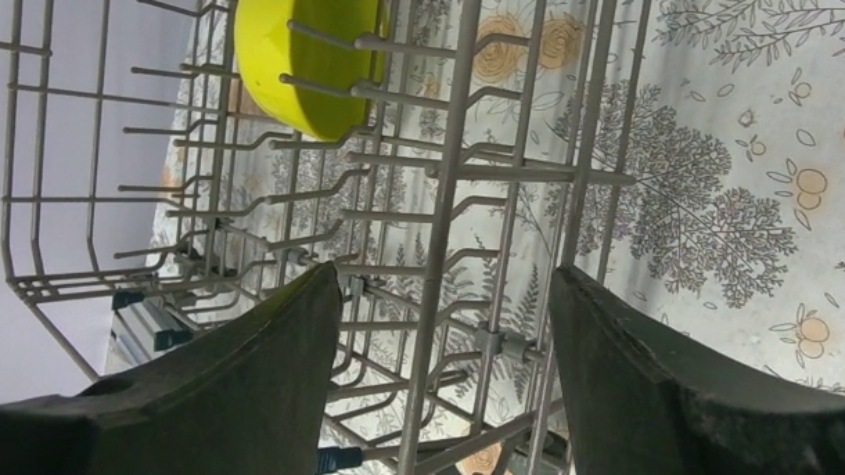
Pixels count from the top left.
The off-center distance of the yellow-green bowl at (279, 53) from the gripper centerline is seventy-eight millimetres left.
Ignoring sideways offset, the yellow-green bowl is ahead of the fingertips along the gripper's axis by one hundred fifty-three millimetres.
